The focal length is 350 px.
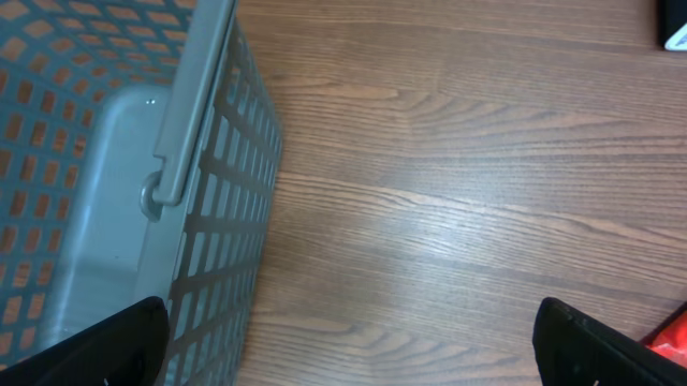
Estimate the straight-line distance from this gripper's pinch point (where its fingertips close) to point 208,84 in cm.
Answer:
11.9

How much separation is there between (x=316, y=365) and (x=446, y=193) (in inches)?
9.70

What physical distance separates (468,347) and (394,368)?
85 mm

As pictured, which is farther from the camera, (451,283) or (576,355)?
(451,283)

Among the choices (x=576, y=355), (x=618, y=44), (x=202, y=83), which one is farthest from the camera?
(x=618, y=44)

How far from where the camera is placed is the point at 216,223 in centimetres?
22.7

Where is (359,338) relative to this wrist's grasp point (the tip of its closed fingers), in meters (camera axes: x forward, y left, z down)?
(0.298, -0.016, 0.129)

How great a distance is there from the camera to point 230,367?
13.50 inches

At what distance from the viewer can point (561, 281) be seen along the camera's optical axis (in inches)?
15.09

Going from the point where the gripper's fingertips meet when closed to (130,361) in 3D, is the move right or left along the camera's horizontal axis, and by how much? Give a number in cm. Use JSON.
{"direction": "left", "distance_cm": 4.8}

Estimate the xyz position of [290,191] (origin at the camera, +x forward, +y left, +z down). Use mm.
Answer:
(422, 67, -3)

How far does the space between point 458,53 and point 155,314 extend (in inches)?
17.30

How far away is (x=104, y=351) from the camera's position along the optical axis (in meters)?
0.070

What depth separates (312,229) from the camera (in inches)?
16.28

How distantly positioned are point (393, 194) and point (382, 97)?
0.121 m

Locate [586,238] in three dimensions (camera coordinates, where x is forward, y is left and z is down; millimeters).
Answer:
(387, -270, 50)

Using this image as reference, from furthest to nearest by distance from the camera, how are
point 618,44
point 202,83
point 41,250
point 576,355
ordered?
1. point 618,44
2. point 41,250
3. point 202,83
4. point 576,355

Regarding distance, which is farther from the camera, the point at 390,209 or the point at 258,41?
the point at 258,41

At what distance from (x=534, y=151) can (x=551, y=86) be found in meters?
0.084

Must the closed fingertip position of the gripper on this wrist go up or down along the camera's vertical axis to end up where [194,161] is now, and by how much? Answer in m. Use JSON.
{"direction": "up", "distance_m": 0.049}

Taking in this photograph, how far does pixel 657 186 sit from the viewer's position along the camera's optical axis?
0.388 meters

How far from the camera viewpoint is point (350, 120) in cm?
42.7

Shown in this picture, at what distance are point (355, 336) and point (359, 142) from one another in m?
0.226

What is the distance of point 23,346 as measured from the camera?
0.373m

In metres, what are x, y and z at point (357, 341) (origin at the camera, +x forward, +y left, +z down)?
(0.393, -0.014, 0.167)

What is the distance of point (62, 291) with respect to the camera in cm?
41.2

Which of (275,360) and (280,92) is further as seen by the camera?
(280,92)
